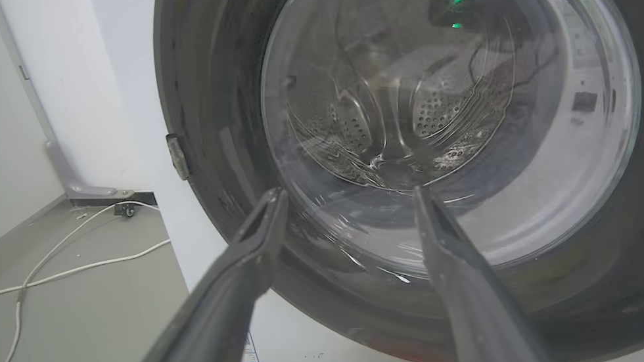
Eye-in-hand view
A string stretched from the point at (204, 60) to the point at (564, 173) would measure 41.7 cm.
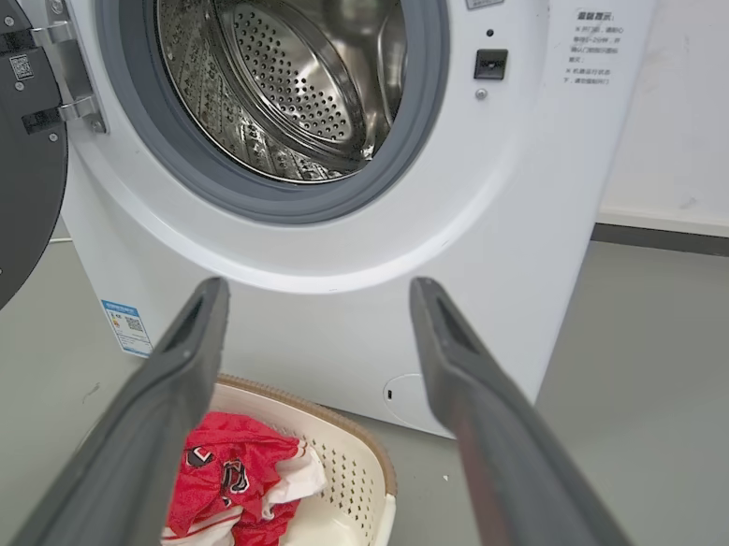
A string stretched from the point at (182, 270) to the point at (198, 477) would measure 24.4 cm.
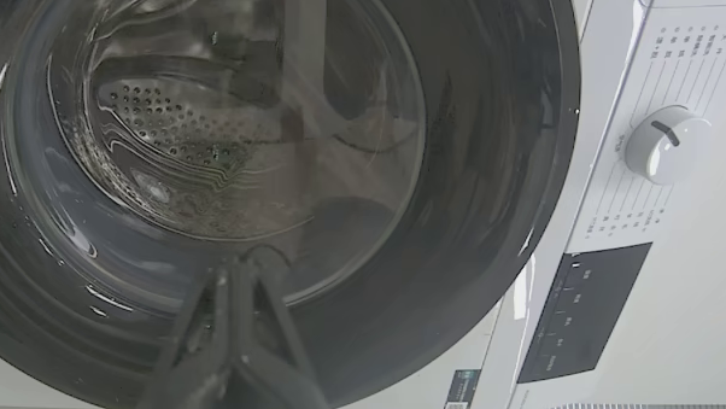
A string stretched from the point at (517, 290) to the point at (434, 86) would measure 21.8 cm.
